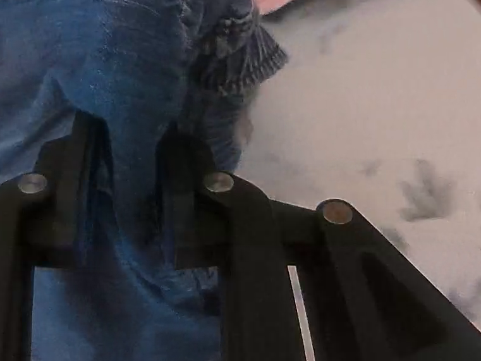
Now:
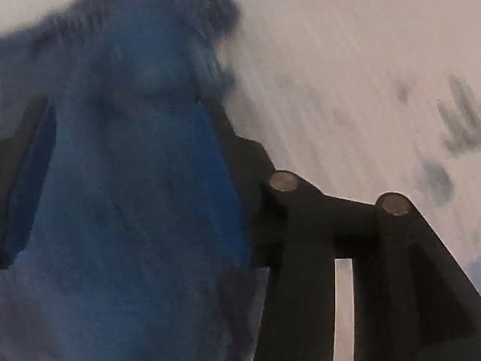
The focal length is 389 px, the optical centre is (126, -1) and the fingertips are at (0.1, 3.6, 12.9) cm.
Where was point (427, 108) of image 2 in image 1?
[390, 183]
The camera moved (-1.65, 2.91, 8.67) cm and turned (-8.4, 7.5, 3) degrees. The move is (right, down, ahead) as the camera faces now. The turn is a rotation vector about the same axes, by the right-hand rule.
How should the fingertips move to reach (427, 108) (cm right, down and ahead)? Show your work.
Match in image 1: (390, 183)
Lens distortion: large, but it has little effect on this depth
Corrected for the turn = (390, 183) rotated by (8.4, -7.5, -3) degrees = (317, 96)
Shift in x = 317 - 427 = -110 px
Pixels from centre = 317 - 126 = 191 px
Depth = (focal length · move right - pixels from centre · move ahead) / shift = (389 · (-1.65) - 191 · 8.67) / (-110) = (-641.85 - 1655.97) / (-110) = -2297.82 / (-110) = 20.9 cm
Right of the camera ≈ 21.7 cm
Down from the camera ≈ 7.8 cm
From the fingertips = (right, down, depth) - fingertips = (21.7, 7.8, 20.9) - (0.1, 3.6, 12.9) = (21.6, 4.2, 8.0) cm
Would closing now pinch that exact spot? no
